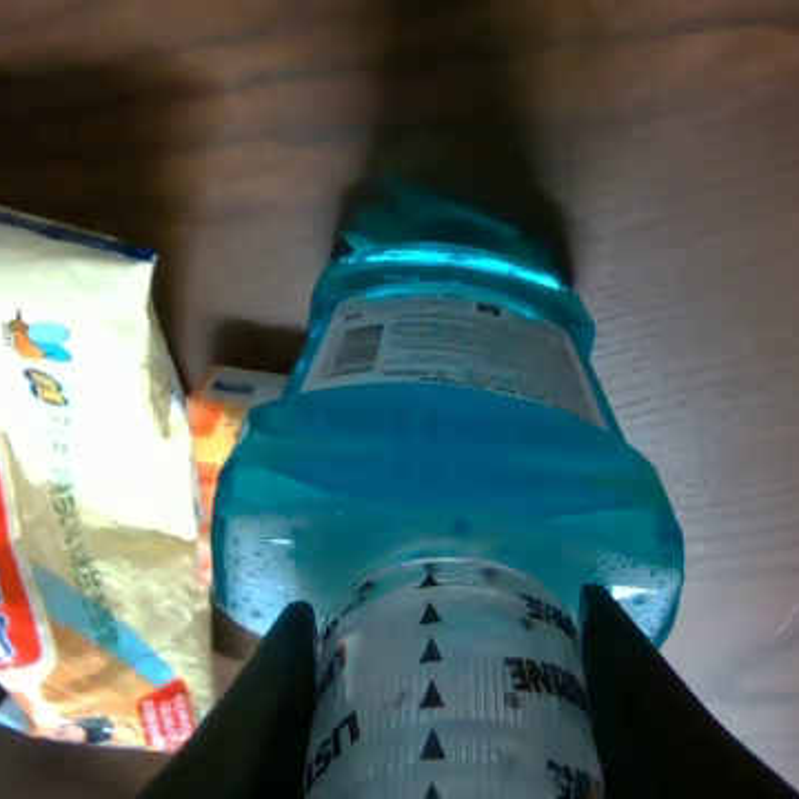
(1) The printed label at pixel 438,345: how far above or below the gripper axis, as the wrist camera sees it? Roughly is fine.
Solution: Moving 2 centimetres up aligns it.
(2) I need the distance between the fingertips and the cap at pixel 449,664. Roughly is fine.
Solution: Close to 2 centimetres.
